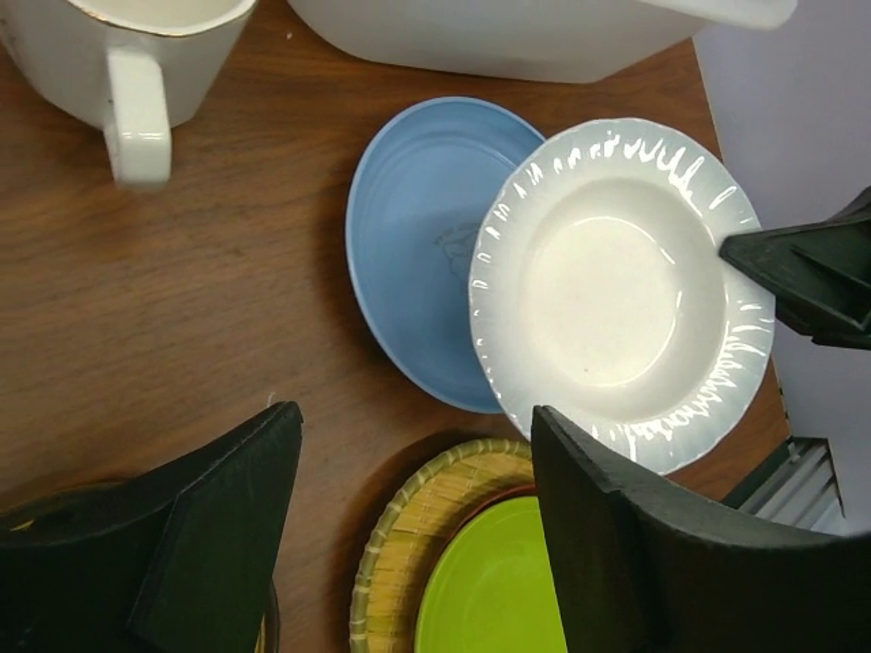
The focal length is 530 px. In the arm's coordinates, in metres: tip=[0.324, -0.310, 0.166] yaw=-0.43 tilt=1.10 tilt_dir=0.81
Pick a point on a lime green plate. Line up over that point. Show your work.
Lime green plate: pixel (487, 597)
Where the gripper would land: (270, 417)
Offset right in the image ≈ 0.127 m
Offset up in the image ≈ -0.106 m
Image right, in the arm's axes = (cos(yaw), sin(yaw)) = (cos(-0.43), sin(-0.43)) = (0.909, -0.417)
Image up, in the arm's axes = (-sin(yaw), cos(yaw)) = (0.417, 0.909)
Move = offset right * image right + offset up * image up = 0.127 * (0.909, -0.417) + (-0.106) * (0.417, 0.909) = (0.071, -0.149) m
Goal = tip + move = (0.324, -0.310) + (0.071, -0.149) = (0.395, -0.459) m
Distance to move = sqrt(0.071^2 + (-0.149)^2) = 0.165 m
Already lined up (within 0.02 m)? 0.165 >= 0.02, so no
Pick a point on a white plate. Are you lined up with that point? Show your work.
White plate: pixel (613, 319)
Where the gripper would land: (270, 417)
Offset right in the image ≈ 0.147 m
Offset up in the image ≈ 0.051 m
Image right, in the arm's axes = (cos(yaw), sin(yaw)) = (cos(-0.43), sin(-0.43)) = (0.909, -0.417)
Image up, in the arm's axes = (-sin(yaw), cos(yaw)) = (0.417, 0.909)
Move = offset right * image right + offset up * image up = 0.147 * (0.909, -0.417) + 0.051 * (0.417, 0.909) = (0.155, -0.015) m
Goal = tip + move = (0.324, -0.310) + (0.155, -0.015) = (0.479, -0.325) m
Distance to move = sqrt(0.155^2 + (-0.015)^2) = 0.156 m
Lined up (within 0.02 m)? 0.156 >= 0.02, so no
